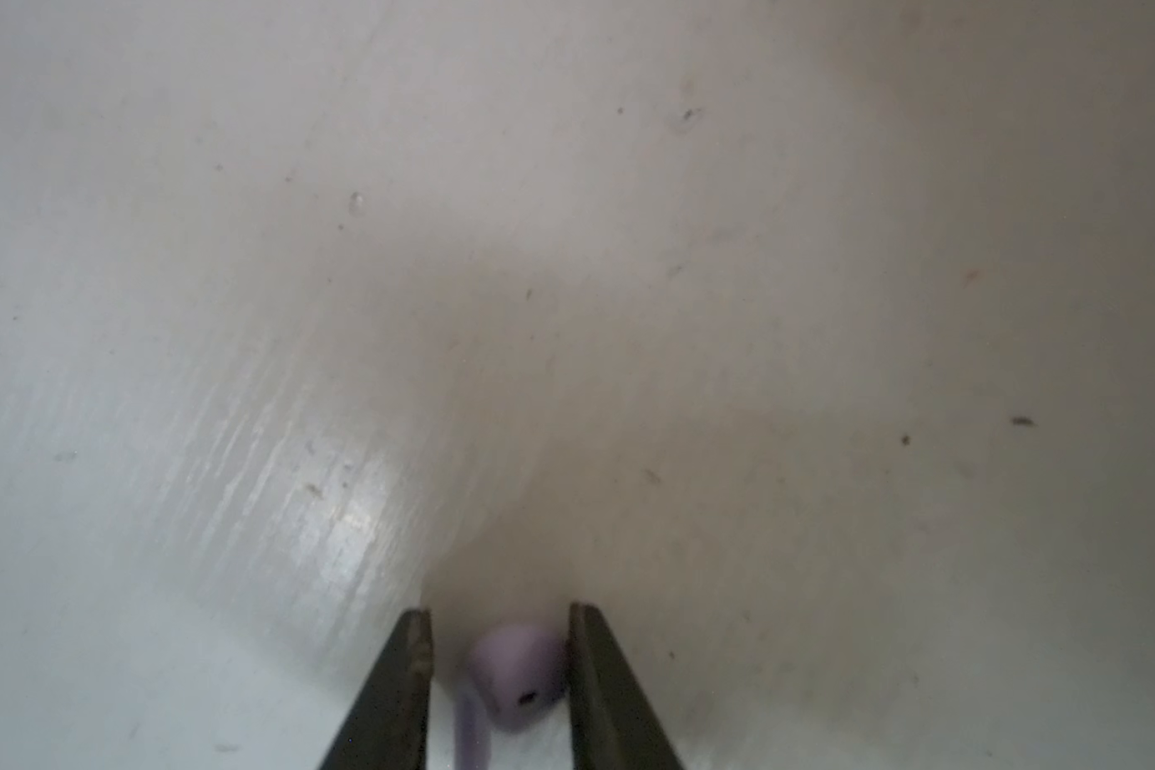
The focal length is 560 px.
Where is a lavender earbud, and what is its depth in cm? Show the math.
Location: (514, 671)
Endpoints: (455, 749), (551, 630)
Size in pixels = √((551 − 455)² + (749 − 630)²) = 153 px
Physical size ≈ 2.7 cm
Distance from the camera = focal length × physical size / size in pixels = 560 × 2.7 / 153 = 9.9 cm
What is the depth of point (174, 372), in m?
0.094
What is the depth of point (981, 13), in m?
0.083
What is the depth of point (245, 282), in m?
0.092
